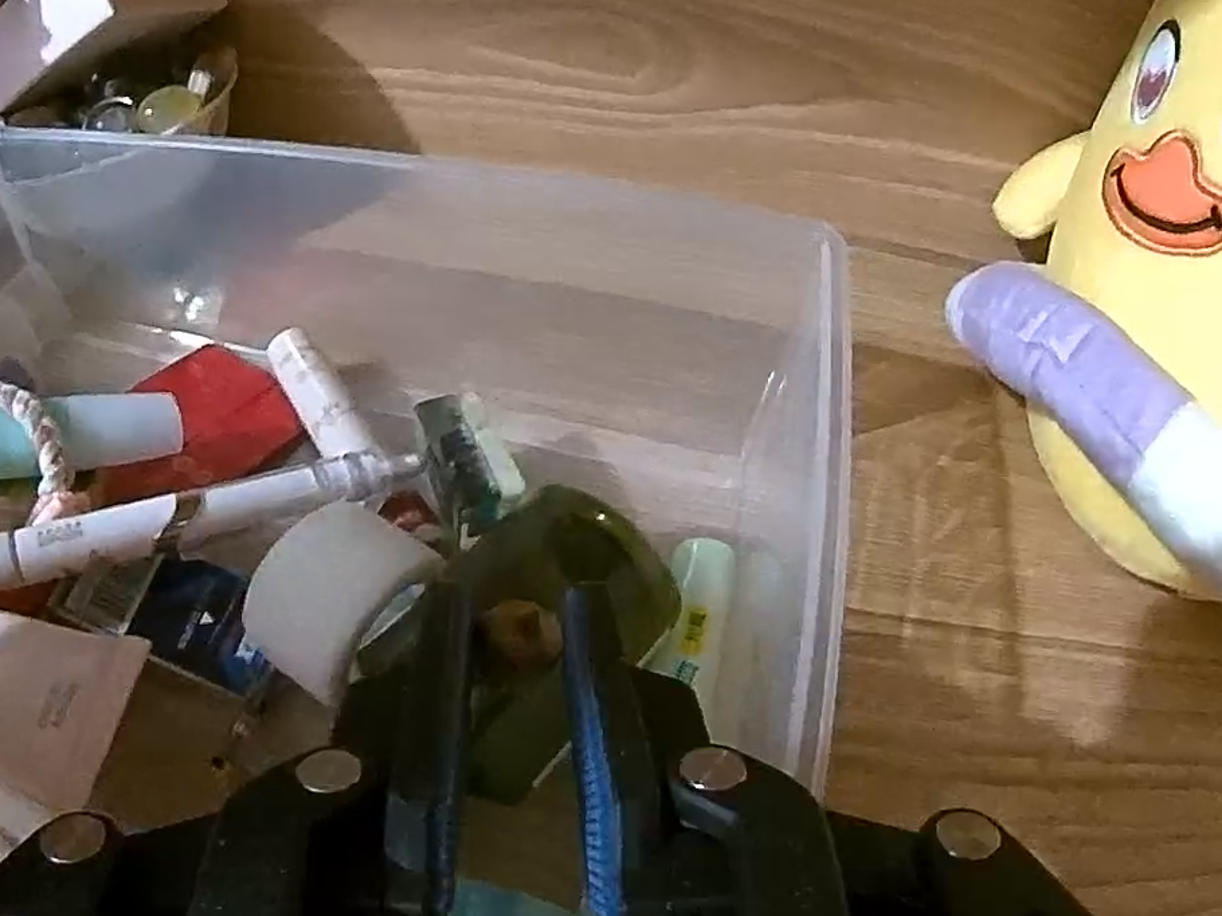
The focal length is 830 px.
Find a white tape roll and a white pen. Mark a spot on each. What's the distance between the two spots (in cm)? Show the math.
White tape roll: at (337, 567), depth ≈ 15.1 cm
White pen: at (129, 531), depth ≈ 15.4 cm
Gap in the image plane ≈ 4.4 cm
Depth gap = 15.4 - 15.1 = 0.3 cm
Straight-line distance = √(gap in the image plane² + depth gap²) = √(4.4² + 0.3²) = 4.4 cm
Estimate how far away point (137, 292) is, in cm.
24.9
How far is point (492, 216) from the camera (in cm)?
18.9
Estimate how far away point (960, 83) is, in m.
0.233
